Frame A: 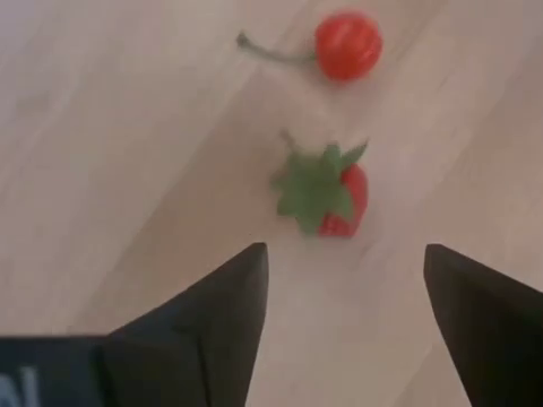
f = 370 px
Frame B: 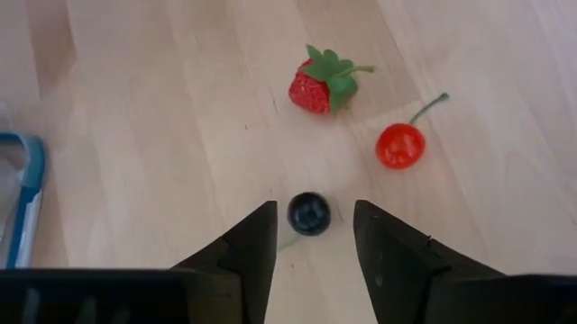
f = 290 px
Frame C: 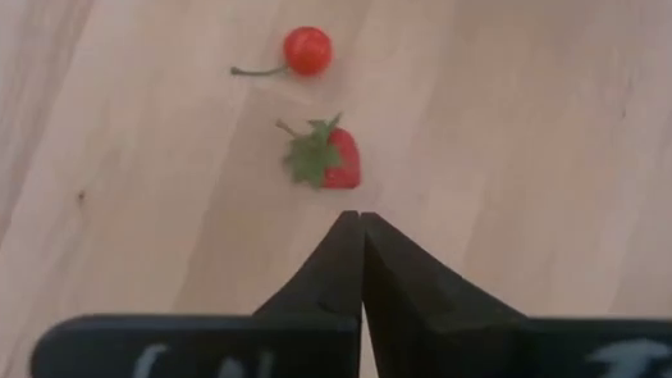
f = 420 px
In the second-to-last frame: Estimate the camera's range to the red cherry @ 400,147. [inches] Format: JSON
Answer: {"result_in": 5.7}
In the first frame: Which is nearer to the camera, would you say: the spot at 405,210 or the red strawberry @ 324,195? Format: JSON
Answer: {"result": "red strawberry @ 324,195"}
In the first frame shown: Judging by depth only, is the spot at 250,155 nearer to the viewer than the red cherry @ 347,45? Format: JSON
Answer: {"result": false}
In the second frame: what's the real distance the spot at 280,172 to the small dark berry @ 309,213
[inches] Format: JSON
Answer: {"result_in": 1.5}
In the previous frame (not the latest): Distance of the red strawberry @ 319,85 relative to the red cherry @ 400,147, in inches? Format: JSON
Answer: {"result_in": 2.1}
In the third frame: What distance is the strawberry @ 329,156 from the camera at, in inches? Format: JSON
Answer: {"result_in": 8.1}
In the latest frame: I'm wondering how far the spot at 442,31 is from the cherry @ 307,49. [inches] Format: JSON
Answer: {"result_in": 3.3}
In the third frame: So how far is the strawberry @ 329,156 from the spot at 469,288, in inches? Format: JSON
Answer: {"result_in": 5.6}
